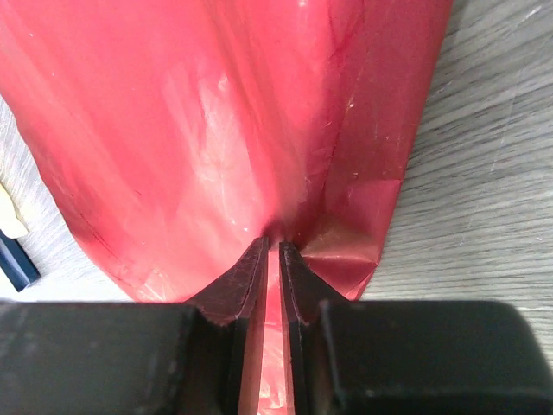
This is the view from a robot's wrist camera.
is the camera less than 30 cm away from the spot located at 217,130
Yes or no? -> yes
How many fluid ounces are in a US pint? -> 16 fluid ounces
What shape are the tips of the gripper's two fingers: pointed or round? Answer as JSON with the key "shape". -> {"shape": "pointed"}
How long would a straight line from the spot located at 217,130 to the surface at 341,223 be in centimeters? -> 6.6 cm
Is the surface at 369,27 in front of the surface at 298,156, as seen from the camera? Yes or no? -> yes
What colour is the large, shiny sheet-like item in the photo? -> Red
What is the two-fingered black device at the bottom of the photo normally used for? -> Gripping and picking things up
